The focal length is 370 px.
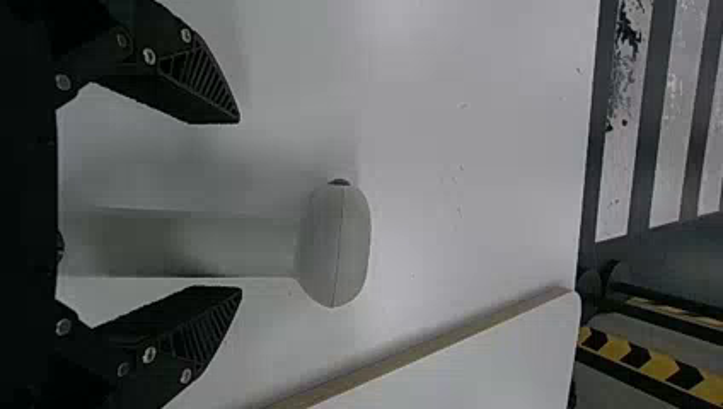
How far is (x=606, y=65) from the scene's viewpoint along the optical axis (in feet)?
6.240

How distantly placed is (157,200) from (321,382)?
169 mm

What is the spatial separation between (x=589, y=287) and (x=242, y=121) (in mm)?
2267

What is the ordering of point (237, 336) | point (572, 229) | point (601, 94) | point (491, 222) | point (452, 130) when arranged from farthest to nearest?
point (601, 94), point (572, 229), point (491, 222), point (452, 130), point (237, 336)

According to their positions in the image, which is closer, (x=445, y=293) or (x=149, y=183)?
(x=149, y=183)

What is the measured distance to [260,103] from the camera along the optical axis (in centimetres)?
22.0

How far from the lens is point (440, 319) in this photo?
32.9 centimetres

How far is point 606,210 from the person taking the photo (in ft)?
6.875

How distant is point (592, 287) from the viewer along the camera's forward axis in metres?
2.030

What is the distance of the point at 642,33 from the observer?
2071 millimetres

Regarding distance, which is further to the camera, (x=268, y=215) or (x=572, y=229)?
(x=572, y=229)

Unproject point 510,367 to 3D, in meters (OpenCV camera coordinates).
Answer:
(0.144, 0.165, 0.369)

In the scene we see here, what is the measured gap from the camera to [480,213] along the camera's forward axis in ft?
1.120

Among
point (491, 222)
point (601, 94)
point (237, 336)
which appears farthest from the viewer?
point (601, 94)

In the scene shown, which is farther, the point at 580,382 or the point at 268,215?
the point at 580,382

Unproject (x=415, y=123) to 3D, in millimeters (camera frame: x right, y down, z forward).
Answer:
(37, -62, 287)

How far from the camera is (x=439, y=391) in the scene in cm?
31.2

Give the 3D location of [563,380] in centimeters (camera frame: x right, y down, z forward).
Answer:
(23.5, 21.4, 44.0)

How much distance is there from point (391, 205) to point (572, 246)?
0.928ft

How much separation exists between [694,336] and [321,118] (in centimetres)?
211.4

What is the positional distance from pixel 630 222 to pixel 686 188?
931 mm

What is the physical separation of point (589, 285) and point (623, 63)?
4.019ft

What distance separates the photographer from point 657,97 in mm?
2294
